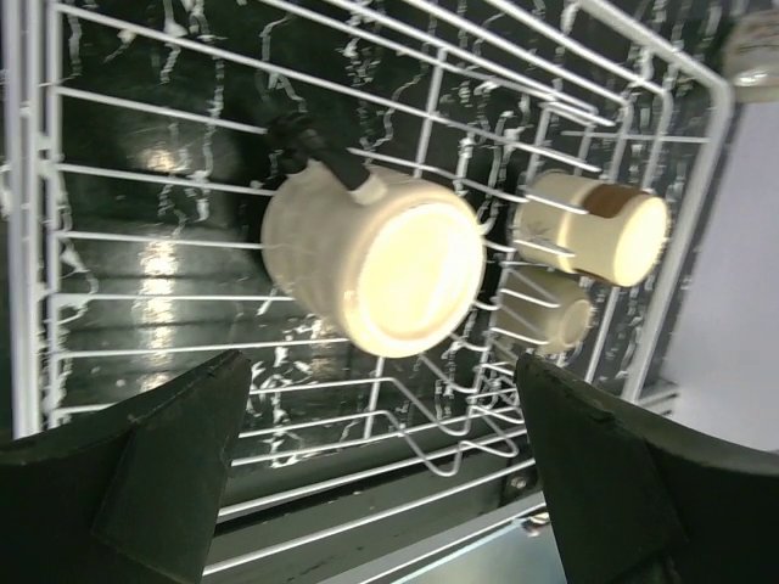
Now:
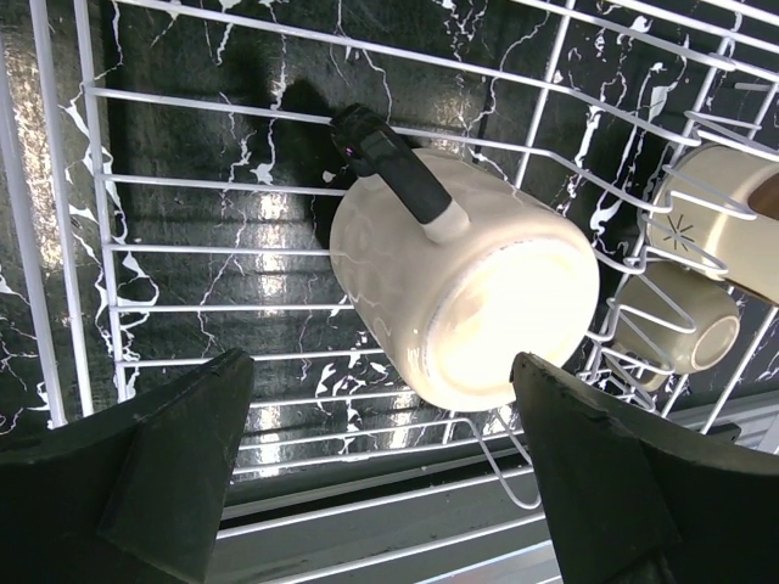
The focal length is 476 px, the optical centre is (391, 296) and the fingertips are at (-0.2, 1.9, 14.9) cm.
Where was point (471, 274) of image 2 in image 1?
[390, 227]
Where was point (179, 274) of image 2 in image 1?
[117, 269]
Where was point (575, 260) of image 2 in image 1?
[464, 223]
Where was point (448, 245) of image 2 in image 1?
[371, 205]
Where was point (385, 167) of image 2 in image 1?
[318, 153]
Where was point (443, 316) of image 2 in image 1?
[371, 262]
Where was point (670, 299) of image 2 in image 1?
[538, 287]
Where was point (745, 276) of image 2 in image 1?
[589, 263]
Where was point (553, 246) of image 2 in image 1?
[448, 209]
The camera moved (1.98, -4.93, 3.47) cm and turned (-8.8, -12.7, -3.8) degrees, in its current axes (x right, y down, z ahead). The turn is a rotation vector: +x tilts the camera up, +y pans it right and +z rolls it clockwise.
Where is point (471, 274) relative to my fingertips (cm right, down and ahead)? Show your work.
In image 1: (390, 227)
Lens distortion: small
With the camera's turn undone = (390, 227) rotated by (8.8, 12.7, 3.8) degrees = (507, 151)
Shift in y = 151 - 274 = -123 px
Pixels from centre = 151 - 296 = -145 px
Depth = (focal length · move down - pixels from centre · move ahead) / shift = (476 · (-4.93) - (-145) · 3.47) / (-123) = (-2346.68 - (-503.15)) / (-123) = -1843.53 / (-123) = 15.0 cm
Right of the camera = (x - centre x) · depth / focal length = (471 - 391) · 15.0 / 476 = 2.5 cm
Down from the camera = (y - centre y) · depth / focal length = (274 - 296) · 15.0 / 476 = -0.7 cm
Offset = (right, down, depth) - fingertips = (2.5, -0.7, 15.0) - (-0.2, 1.9, 14.9) = (2.7, -2.6, 0.1) cm
Would the fingertips close on that exact spot? no
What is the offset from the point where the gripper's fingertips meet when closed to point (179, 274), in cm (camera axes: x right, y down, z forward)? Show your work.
In image 1: (117, 269)
Lens distortion: small
With the camera's turn undone = (117, 269) rotated by (8.8, 12.7, 3.8) degrees = (244, 187)
Shift in y = 187 - 274 = -87 px
Pixels from centre = 187 - 296 = -109 px
Depth = (focal length · move down - pixels from centre · move ahead) / shift = (476 · (-4.93) - (-109) · 3.47) / (-87) = (-2346.68 - (-378.23)) / (-87) = -1968.45 / (-87) = 22.6 cm
Right of the camera = (x - centre x) · depth / focal length = (179 - 391) · 22.6 / 476 = -10.1 cm
Down from the camera = (y - centre y) · depth / focal length = (274 - 296) · 22.6 / 476 = -1.0 cm
Offset = (right, down, depth) - fingertips = (-10.1, -1.0, 22.6) - (-0.2, 1.9, 14.9) = (-9.9, -2.9, 7.7) cm
Would the fingertips close on that exact spot? no
